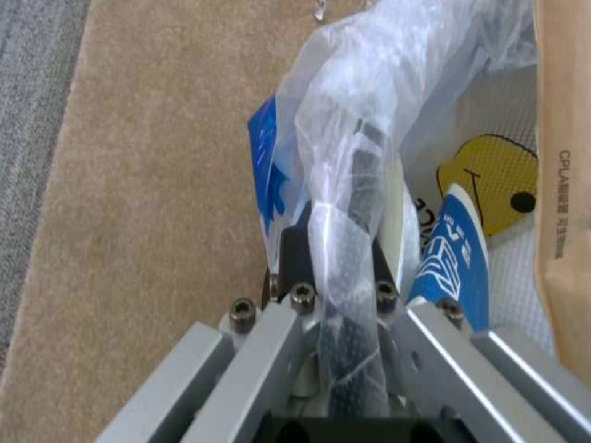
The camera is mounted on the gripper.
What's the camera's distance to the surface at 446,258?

0.130 meters

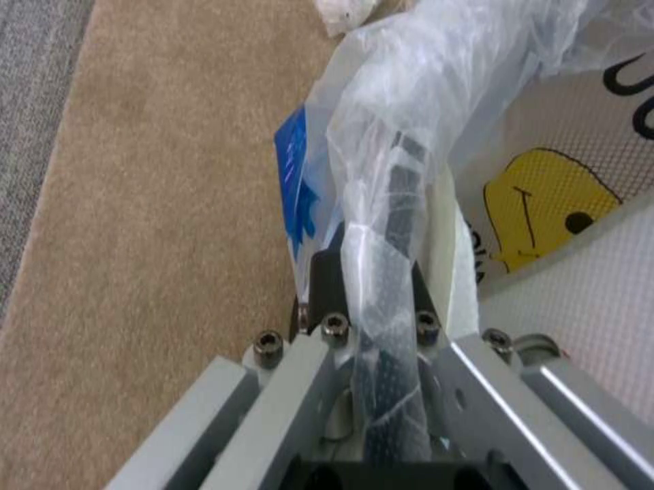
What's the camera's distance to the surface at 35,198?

0.383 meters

